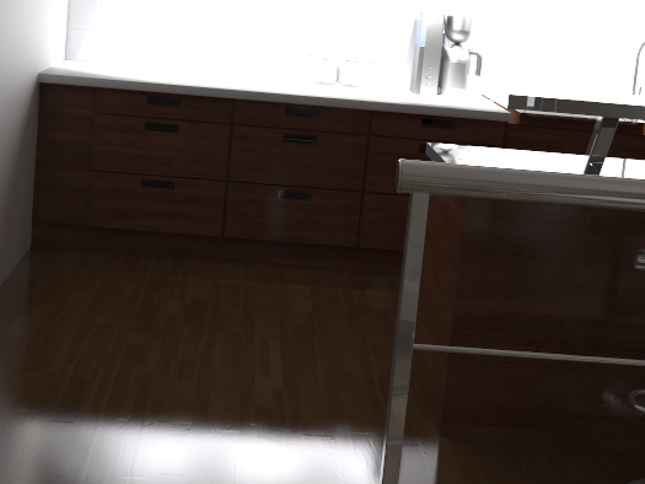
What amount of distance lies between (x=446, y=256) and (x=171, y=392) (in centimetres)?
97

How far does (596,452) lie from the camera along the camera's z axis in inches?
132

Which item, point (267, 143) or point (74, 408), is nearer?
point (74, 408)

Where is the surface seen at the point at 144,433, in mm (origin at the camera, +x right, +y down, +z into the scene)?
(-513, 541, 3176)

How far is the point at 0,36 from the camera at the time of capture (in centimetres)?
384

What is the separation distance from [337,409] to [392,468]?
1494mm

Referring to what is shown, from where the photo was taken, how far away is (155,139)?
4.76 metres

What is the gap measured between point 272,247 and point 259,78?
89 cm

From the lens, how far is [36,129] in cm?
472

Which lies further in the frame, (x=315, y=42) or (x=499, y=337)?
(x=315, y=42)

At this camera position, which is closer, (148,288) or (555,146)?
(148,288)

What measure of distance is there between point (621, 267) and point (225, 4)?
2.72m

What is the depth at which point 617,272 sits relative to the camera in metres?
3.26

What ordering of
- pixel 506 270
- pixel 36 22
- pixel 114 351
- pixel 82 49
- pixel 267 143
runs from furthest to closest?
1. pixel 82 49
2. pixel 267 143
3. pixel 36 22
4. pixel 114 351
5. pixel 506 270

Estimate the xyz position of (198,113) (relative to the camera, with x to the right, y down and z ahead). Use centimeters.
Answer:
(-55, -57, 475)

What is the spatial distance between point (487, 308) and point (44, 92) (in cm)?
240

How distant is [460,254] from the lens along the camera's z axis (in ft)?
10.6

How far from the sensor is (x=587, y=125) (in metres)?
4.94

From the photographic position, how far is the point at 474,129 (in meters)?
4.84

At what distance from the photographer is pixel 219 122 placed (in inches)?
187

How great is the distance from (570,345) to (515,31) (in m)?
2.48

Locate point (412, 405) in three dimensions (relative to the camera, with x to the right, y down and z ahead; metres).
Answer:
(0.29, 0.52, 3.56)

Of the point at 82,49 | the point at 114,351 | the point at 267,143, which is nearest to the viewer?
the point at 114,351
